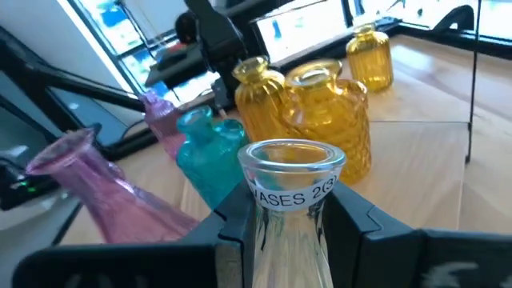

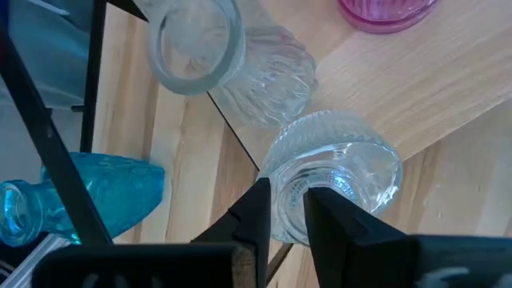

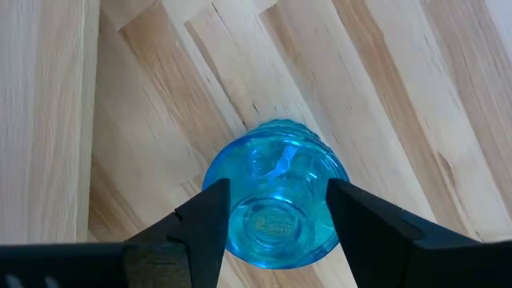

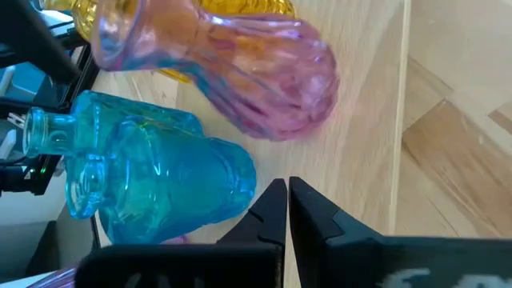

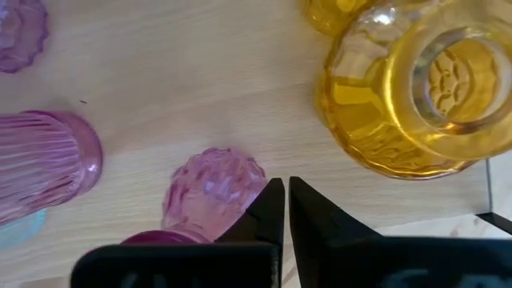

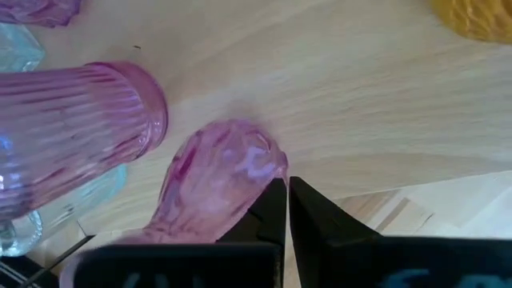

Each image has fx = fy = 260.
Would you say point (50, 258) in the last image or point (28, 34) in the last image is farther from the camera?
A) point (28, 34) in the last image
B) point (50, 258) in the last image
B) point (50, 258) in the last image
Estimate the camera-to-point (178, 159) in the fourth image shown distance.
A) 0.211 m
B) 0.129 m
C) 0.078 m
B) 0.129 m
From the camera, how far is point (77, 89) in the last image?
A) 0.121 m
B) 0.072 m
A) 0.121 m
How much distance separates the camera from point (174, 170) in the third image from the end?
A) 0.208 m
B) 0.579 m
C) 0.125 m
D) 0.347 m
C) 0.125 m
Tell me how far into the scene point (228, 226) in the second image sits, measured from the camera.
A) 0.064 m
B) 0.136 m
A) 0.064 m
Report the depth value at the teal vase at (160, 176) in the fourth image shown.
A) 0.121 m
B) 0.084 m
A) 0.121 m
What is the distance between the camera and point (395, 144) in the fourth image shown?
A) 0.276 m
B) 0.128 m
B) 0.128 m
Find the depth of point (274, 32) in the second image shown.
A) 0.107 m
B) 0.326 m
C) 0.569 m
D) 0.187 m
D) 0.187 m
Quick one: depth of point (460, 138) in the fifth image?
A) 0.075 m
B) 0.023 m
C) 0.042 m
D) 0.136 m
A) 0.075 m
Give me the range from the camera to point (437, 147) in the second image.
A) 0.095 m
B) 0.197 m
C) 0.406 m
B) 0.197 m
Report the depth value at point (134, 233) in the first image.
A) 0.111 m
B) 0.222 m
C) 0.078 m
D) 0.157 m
D) 0.157 m
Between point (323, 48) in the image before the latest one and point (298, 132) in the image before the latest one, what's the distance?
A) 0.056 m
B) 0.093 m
A) 0.056 m
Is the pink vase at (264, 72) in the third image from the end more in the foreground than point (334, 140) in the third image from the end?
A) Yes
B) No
A) Yes
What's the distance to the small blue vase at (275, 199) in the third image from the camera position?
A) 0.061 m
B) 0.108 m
B) 0.108 m
